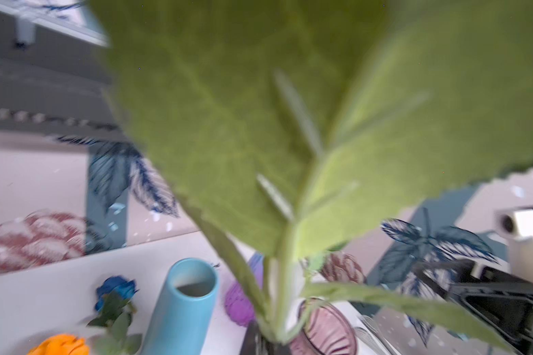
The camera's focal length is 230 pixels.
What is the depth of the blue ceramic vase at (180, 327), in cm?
33.1
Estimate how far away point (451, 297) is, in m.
0.249
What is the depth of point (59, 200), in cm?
45.2
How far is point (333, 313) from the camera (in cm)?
38.1
